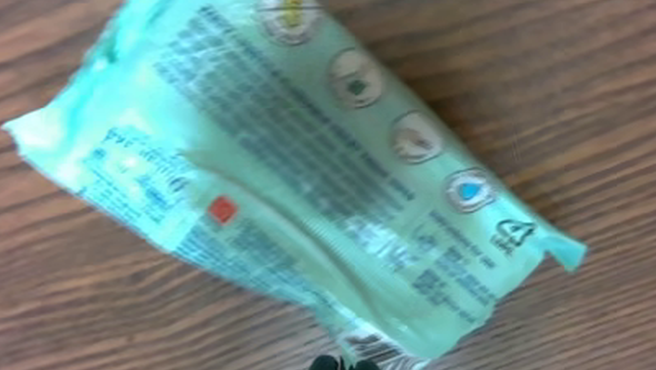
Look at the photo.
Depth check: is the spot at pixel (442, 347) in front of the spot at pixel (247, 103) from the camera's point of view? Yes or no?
No
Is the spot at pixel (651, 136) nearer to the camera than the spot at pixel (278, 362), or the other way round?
That would be the spot at pixel (651, 136).
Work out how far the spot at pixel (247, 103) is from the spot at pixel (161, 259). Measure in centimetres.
Looks like 6.8 cm.
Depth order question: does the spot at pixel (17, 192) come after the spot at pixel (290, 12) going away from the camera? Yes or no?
Yes
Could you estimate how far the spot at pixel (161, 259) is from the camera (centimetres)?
The spot at pixel (161, 259) sits about 15.6 cm away.
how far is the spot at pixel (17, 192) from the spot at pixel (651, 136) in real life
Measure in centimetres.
Estimated: 17.6 cm.
